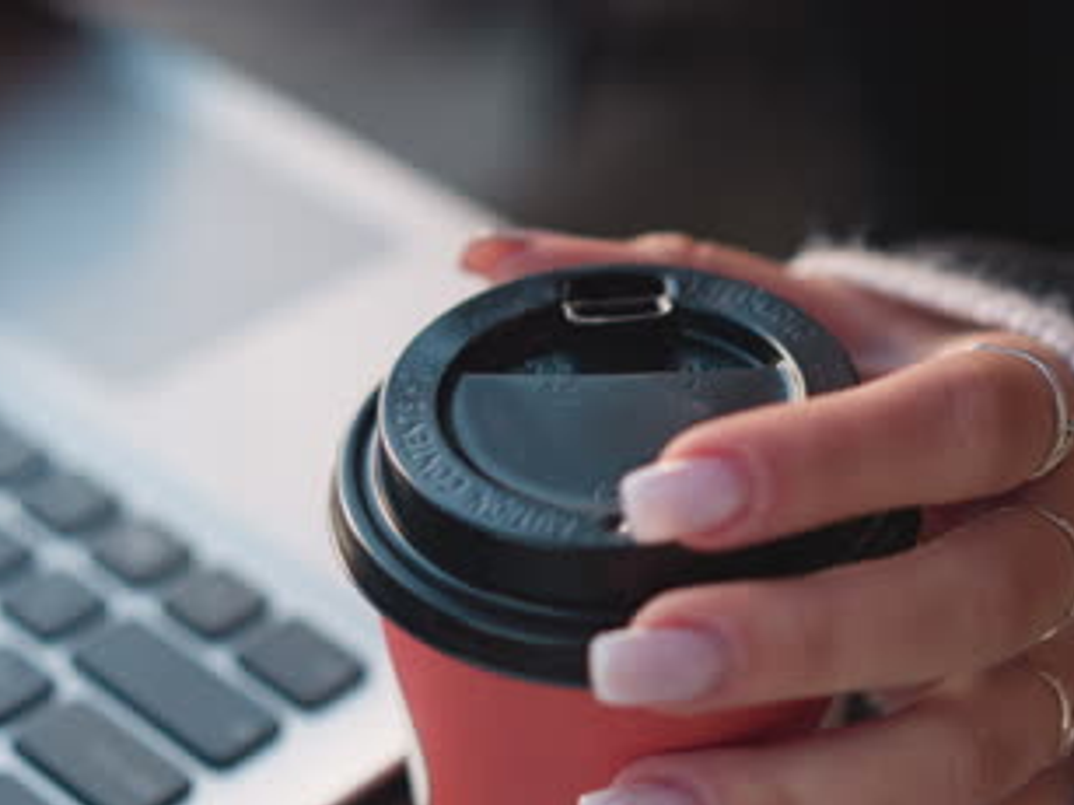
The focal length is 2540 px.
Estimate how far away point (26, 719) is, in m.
0.44
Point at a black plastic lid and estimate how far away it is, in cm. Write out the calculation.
Position in the image: (557, 449)
Endpoints: (348, 561), (823, 330)
Size in pixels = sqrt((823 - 348)^2 + (561 - 330)^2) = 528 px
Actual size ≈ 7.7 cm
Depth = focal length * actual size / size in pixels = 2540 * 7.7 / 528 = 37.0 cm
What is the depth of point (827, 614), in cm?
36.1
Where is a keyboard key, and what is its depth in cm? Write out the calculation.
Position in the image: (176, 694)
Endpoints: (92, 642), (264, 743)
Size in pixels = sqrt((264 - 92)^2 + (743 - 642)^2) = 199 px
Actual size ≈ 3.5 cm
Depth = focal length * actual size / size in pixels = 2540 * 3.5 / 199 = 44.7 cm
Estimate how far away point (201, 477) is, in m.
0.49
